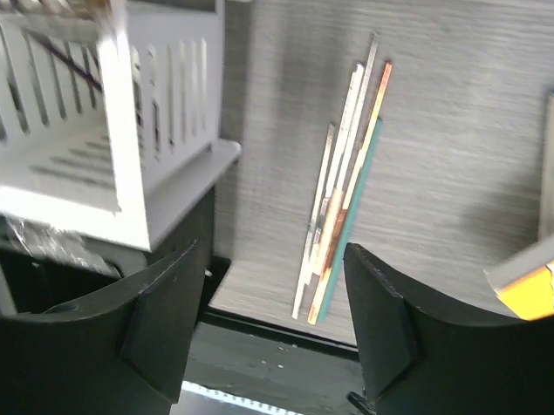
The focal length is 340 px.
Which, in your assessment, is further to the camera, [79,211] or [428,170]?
[428,170]

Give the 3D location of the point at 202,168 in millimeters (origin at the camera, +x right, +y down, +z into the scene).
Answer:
(-49, -26, 225)

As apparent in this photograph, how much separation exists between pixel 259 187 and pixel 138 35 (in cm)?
14.9

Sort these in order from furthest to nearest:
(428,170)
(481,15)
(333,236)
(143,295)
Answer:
1. (333,236)
2. (428,170)
3. (481,15)
4. (143,295)

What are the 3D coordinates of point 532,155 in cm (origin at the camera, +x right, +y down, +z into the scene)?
(16.2, -3.3, 21.3)

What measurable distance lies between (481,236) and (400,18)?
16.0 cm

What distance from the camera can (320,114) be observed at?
0.232 metres

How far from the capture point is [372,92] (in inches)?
8.56

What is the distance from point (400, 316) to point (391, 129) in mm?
169

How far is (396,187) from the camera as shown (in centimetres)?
24.3

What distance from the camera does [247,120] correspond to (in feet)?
0.805

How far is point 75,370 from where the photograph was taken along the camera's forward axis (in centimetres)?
5.9

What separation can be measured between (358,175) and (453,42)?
0.323ft

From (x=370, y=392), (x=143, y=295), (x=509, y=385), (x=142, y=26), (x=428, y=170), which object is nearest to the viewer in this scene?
(x=509, y=385)

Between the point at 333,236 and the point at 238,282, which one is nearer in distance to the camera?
the point at 333,236

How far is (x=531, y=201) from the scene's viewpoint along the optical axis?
0.226m

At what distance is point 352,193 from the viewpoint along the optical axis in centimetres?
25.3

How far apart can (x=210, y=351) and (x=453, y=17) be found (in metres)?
0.364

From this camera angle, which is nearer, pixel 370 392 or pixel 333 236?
pixel 370 392

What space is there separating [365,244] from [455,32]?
15.4 cm

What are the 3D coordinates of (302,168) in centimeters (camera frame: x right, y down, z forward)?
(1.9, -2.9, 25.3)

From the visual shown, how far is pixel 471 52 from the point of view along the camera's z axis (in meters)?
0.196

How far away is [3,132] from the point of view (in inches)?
6.83
